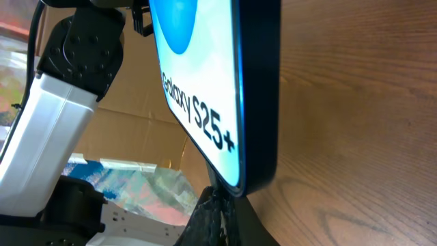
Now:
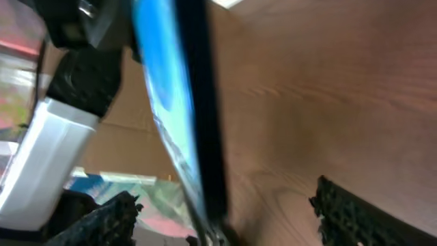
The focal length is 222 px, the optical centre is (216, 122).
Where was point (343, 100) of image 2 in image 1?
[357, 87]
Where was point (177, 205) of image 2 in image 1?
[177, 192]
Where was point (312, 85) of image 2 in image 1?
[322, 72]
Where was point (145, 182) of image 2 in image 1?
[145, 169]
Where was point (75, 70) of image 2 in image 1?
[70, 45]
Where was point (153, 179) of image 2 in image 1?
[154, 166]
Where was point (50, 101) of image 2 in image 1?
[43, 76]
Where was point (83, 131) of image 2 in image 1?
[81, 111]
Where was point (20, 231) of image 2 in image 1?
[15, 219]
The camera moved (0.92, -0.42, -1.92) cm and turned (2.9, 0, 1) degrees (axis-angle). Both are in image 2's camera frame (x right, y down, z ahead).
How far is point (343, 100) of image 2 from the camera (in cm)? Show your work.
Match in image 1: (357, 87)
Lens distortion: small
Corrected for the turn = (357, 87) rotated by (-2.9, 0, -1) degrees = (355, 96)
Disparity in x = 355 - 343 = 12 px
Pixels from centre = 355 - 216 = 139 px
Depth = (focal length * move right - pixels from centre * move ahead) / disparity = (222 * 0.92 - 139 * (-1.92)) / 12 = (204.24 - (-266.88)) / 12 = 471.12 / 12 = 39.3 cm
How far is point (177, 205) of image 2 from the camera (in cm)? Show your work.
Match in image 1: (177, 192)
Lens distortion: small
Corrected for the turn = (177, 192) rotated by (-2.9, 0, -1) degrees = (178, 205)
Disparity in x = 178 - 177 = 1 px, too small to triangulate
Depth by eye ~ 106.9 cm
